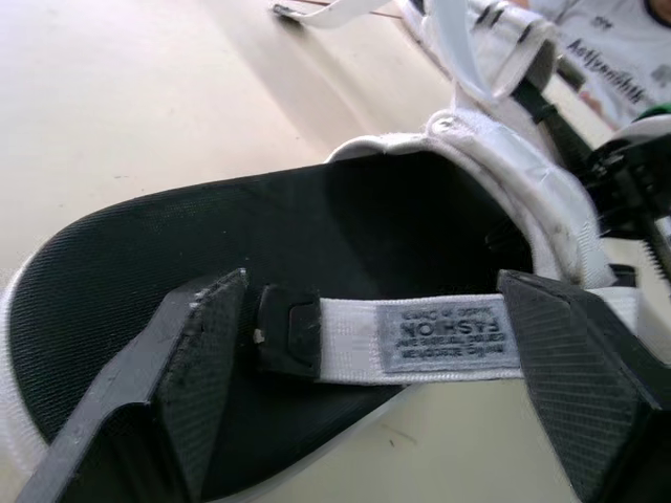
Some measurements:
**Is distance camera to the loose strap at (419, 340) smaller than 7 centimeters?**
no

**From this vantage point, how far off is pixel (517, 141)? Answer in centimeters.**
roughly 13.0 centimeters

**in the picture how much farther away pixel (198, 27) is than pixel (184, 482)
Answer in centimeters.**
roughly 16.6 centimeters

**Pixel (46, 334): less than 4 centimeters from camera?**
no

**Looking at this photo, what's the depth of pixel (332, 435)? Answer in centimeters.**
roughly 10.2 centimeters

**Is it the case that pixel (288, 67) lies farther from the camera than pixel (86, 331)?**
yes

